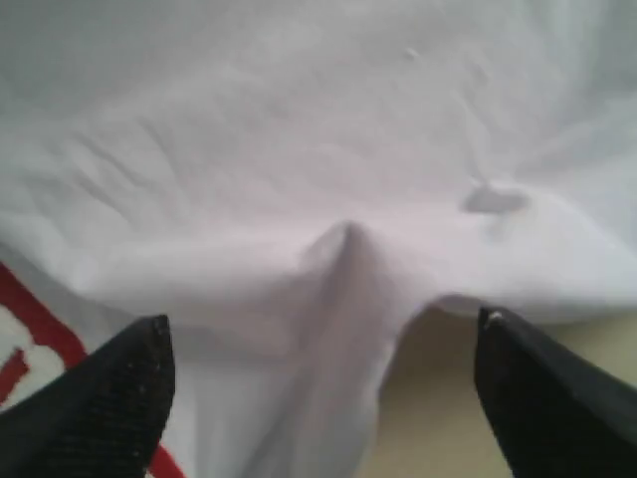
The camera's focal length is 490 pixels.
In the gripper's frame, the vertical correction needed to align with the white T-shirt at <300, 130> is 1.5 in up.
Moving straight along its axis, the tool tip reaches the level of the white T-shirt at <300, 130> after 3.4 in.
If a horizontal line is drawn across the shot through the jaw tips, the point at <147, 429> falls below it.
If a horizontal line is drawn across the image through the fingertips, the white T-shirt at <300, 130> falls above it.
